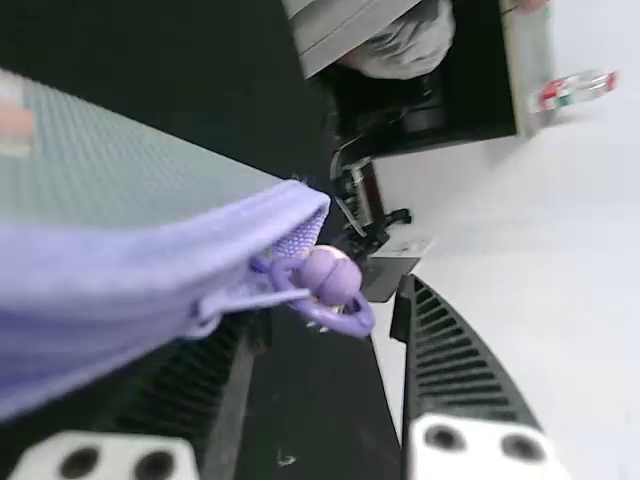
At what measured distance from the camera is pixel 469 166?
1515 millimetres

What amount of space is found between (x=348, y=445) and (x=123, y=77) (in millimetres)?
382

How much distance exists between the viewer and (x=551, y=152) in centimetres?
135.9

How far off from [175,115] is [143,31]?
54mm

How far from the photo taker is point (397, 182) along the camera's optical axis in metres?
1.692

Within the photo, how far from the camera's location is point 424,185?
1.615 meters

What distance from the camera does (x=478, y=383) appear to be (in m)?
0.098

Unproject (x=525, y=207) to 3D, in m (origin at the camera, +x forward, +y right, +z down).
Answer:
(1.381, 0.640, -0.081)

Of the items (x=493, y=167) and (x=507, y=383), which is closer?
(x=507, y=383)

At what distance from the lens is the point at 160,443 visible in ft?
0.250

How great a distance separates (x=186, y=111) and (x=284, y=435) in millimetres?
269

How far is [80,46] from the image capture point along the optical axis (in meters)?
0.261

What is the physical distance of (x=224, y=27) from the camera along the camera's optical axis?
346 mm

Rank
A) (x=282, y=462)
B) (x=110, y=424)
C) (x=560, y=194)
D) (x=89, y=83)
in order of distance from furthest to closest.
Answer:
(x=560, y=194) > (x=282, y=462) > (x=89, y=83) > (x=110, y=424)

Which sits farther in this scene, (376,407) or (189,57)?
(376,407)

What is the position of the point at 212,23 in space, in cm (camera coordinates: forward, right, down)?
(33.7, -7.5, -15.6)

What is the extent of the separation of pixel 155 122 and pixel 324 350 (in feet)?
0.830

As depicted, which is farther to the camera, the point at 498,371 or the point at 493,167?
the point at 493,167

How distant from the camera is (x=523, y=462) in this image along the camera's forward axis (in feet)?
0.253

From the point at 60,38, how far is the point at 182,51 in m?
0.082

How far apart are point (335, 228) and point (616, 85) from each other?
1.234m

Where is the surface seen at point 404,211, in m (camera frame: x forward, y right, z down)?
(1.677, 0.334, -0.084)

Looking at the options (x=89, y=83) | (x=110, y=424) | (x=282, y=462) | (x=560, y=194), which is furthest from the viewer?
(x=560, y=194)
